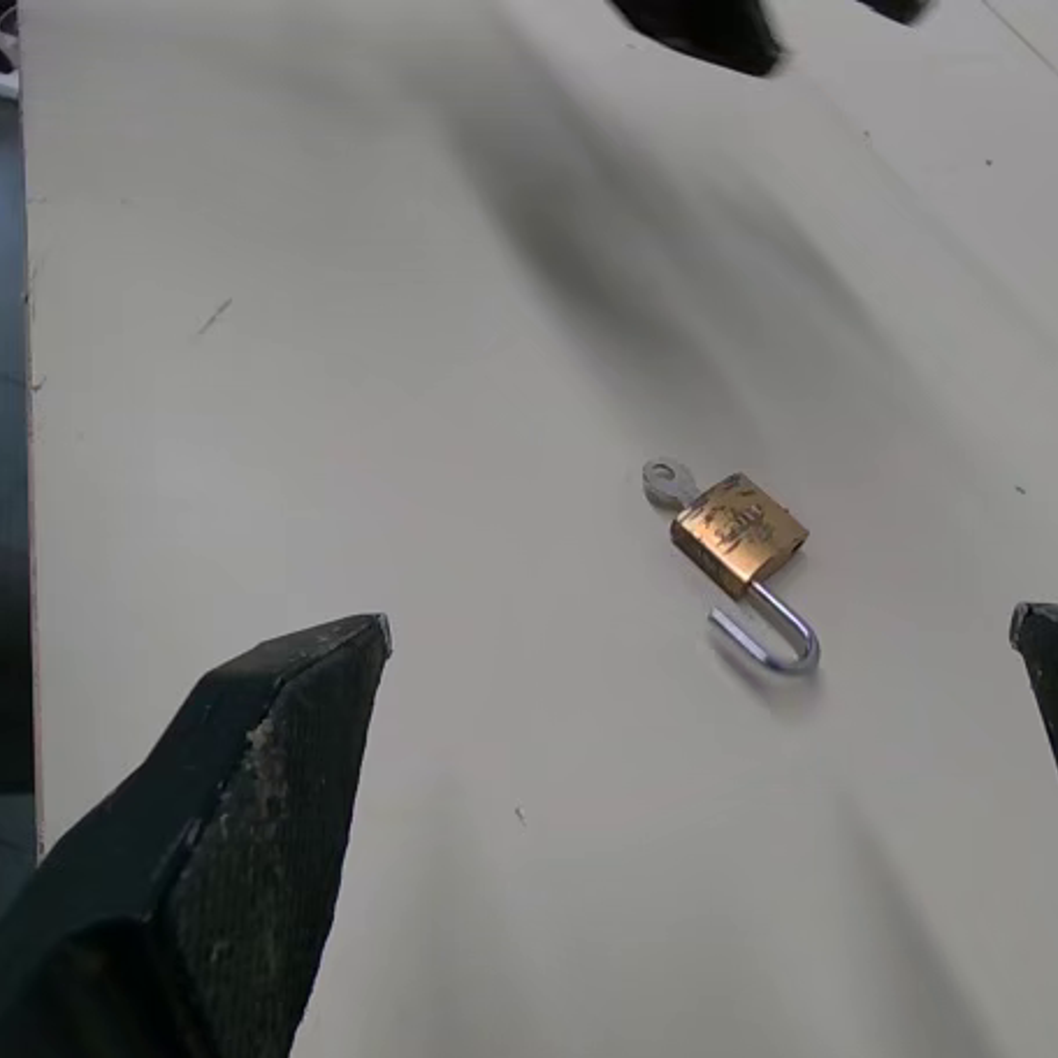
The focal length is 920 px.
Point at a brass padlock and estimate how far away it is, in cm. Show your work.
Pixel: (732, 527)
Edge pixels: (712, 485), (806, 671)
Span in the image = √((806 − 712)² + (671 − 485)²) = 208 px
Actual span ≈ 4.9 cm
Depth = focal length × actual span / span in the image = 920 × 4.9 / 208 = 21.7 cm
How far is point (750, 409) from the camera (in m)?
0.241
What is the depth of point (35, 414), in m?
0.208
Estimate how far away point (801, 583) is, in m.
0.214
